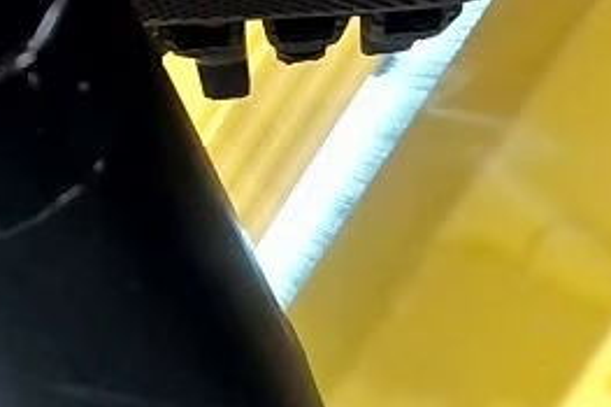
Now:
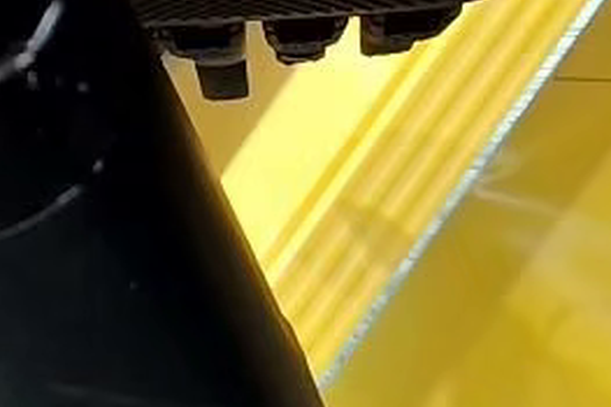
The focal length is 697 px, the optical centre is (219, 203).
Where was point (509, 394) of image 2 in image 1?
[457, 304]
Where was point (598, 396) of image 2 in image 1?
[540, 300]
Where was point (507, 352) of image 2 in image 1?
[455, 264]
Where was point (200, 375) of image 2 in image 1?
on the gripper
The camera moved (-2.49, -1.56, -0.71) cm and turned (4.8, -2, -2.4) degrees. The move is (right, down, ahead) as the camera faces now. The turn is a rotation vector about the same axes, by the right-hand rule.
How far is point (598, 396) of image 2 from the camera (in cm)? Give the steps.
In image 1: (540, 300)
Lens distortion: small
Corrected for the turn = (540, 300) rotated by (-4.8, 2, 2.4) degrees = (570, 377)
Parallax in x = 570 - 598 = -28 px
Pixels from centre = 570 - 219 = 351 px
Depth = (focal length * move right - pixels from centre * move ahead) / parallax = (697 * (-2.49) - 351 * (-0.71)) / (-28) = (-1735.53 - (-249.21)) / (-28) = -1486.32 / (-28) = 53.1 cm
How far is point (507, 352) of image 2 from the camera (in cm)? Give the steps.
In image 1: (455, 264)
Lens distortion: small
Corrected for the turn = (455, 264) rotated by (-4.8, 2, 2.4) degrees = (481, 335)
Parallax in x = 481 - 507 = -26 px
Pixels from centre = 481 - 219 = 262 px
Depth = (focal length * move right - pixels from centre * move ahead) / parallax = (697 * (-2.49) - 262 * (-0.71)) / (-26) = (-1735.53 - (-186.02)) / (-26) = -1549.51 / (-26) = 59.6 cm
